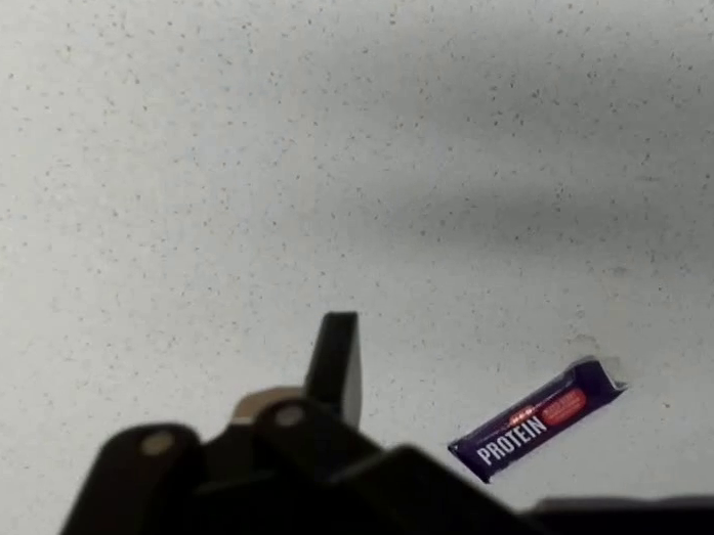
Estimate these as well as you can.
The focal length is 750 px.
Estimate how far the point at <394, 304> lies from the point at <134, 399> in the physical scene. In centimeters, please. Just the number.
21.1
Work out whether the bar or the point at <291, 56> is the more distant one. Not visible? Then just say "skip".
bar
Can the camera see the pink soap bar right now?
no
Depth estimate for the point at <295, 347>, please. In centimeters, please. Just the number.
55.5
